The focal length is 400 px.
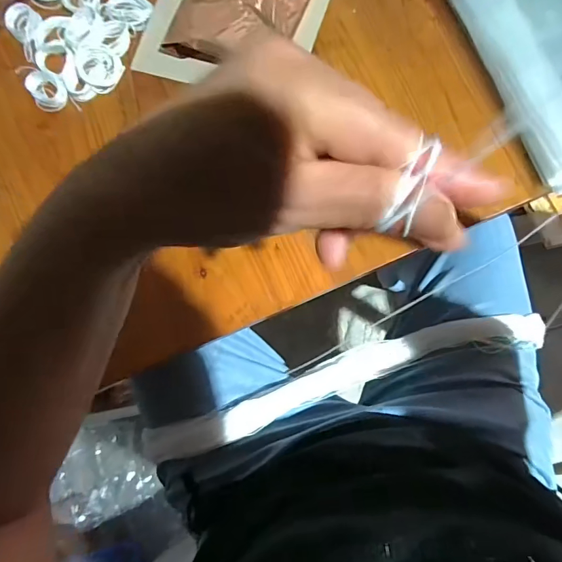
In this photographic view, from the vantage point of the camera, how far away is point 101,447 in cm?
109.7

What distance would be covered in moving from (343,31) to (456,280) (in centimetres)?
31.0

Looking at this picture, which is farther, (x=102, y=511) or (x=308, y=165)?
(x=102, y=511)

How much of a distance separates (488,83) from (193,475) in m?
0.456

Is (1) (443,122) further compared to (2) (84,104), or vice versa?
(2) (84,104)

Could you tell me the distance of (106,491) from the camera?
105.2cm

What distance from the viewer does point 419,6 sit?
1.180 ft

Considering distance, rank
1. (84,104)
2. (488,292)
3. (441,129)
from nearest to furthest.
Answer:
(441,129), (84,104), (488,292)

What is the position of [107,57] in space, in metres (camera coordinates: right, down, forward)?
(-0.163, -0.209, 0.377)

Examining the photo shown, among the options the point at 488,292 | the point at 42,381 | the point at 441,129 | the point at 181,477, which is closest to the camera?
the point at 42,381

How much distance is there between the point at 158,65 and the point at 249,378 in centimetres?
33.2

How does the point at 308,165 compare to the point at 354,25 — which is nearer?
the point at 308,165

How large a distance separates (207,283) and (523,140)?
28.1 centimetres

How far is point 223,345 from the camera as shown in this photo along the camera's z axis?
445mm

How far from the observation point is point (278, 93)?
0.117 meters

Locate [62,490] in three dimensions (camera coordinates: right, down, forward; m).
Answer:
(-0.589, 0.566, 1.086)

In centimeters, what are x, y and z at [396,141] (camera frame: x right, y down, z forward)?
(3.6, -4.3, 12.5)

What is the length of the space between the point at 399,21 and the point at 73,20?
30.5 centimetres

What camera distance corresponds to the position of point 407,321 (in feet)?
1.829

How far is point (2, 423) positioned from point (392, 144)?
0.683 ft

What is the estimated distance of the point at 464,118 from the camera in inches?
13.34

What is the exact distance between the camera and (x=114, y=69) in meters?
0.378

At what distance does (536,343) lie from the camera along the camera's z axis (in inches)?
19.10
